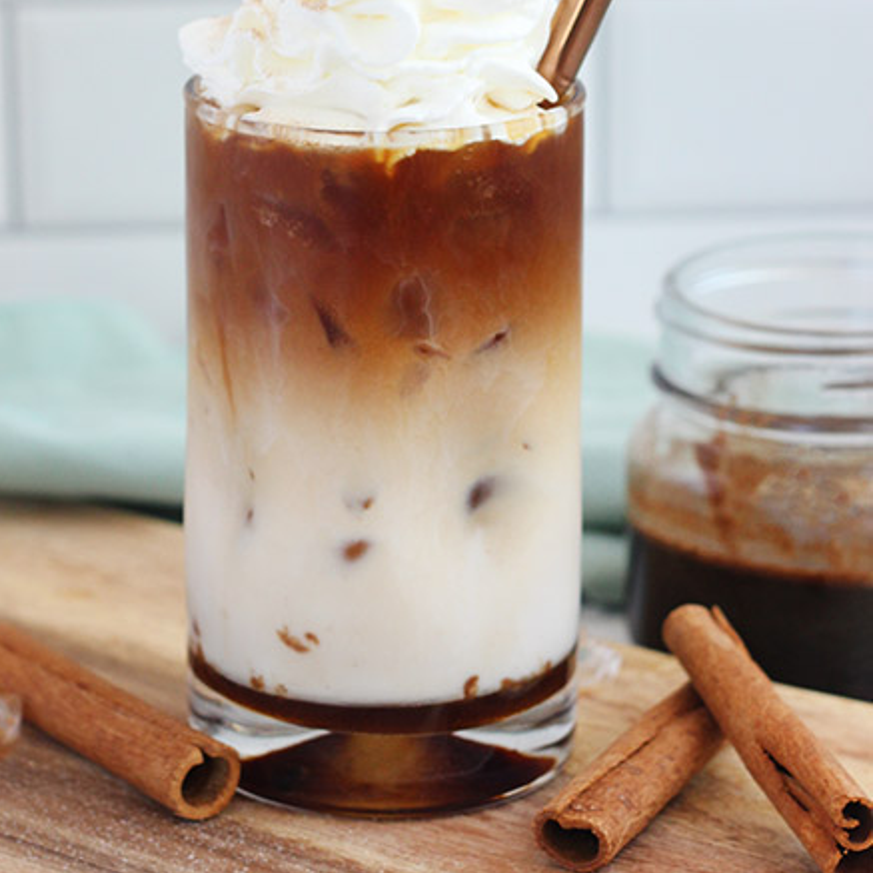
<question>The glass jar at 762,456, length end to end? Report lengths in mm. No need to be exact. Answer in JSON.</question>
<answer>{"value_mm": 91}</answer>
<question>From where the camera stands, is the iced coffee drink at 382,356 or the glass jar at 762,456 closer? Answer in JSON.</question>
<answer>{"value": "iced coffee drink"}</answer>
